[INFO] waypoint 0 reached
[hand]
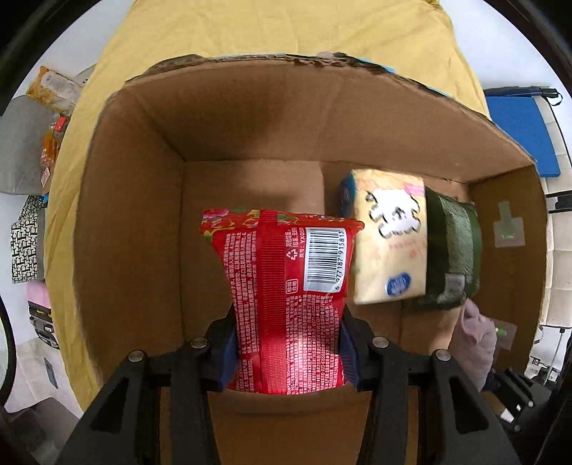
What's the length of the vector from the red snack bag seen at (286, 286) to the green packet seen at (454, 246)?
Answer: 0.136 meters.
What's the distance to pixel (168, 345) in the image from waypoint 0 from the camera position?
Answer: 0.128 meters.
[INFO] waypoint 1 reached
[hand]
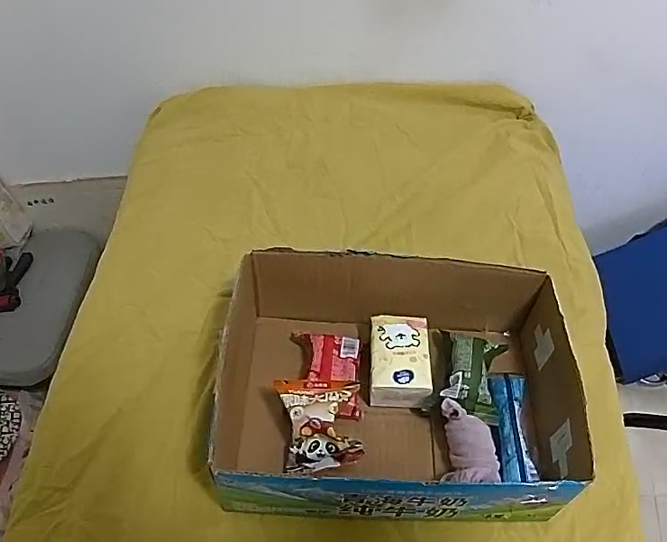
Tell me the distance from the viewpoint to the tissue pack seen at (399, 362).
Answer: 0.536 meters.
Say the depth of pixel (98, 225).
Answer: 1.142 meters.
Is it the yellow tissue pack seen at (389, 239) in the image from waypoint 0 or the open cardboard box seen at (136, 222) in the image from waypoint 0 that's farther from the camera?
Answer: The yellow tissue pack.
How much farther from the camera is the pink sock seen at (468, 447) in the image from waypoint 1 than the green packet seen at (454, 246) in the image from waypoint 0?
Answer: 0.342 meters.
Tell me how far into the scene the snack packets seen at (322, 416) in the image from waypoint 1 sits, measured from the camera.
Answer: 0.472 meters.
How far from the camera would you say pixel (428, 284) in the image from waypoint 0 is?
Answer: 0.145 meters.
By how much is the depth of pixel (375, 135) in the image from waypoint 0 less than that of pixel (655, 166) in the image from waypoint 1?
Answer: 0.829 meters.
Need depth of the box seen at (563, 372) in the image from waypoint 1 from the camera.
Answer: 0.492 meters.
